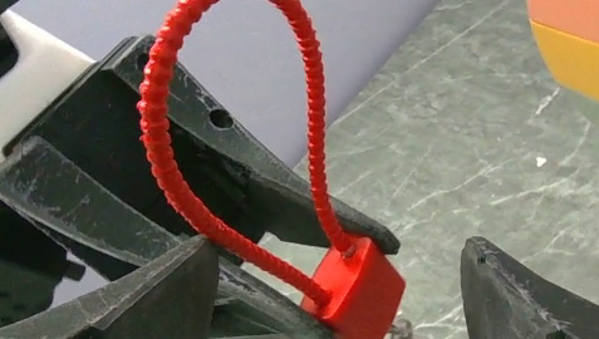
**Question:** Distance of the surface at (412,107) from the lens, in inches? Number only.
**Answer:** 28.7

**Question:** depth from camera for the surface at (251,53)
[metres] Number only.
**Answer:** 0.745

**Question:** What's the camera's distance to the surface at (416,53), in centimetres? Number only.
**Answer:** 78.3

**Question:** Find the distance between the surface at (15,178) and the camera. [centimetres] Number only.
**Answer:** 18.5

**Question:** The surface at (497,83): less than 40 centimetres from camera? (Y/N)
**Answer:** N

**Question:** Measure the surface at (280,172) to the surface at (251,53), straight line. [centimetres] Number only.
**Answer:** 56.7

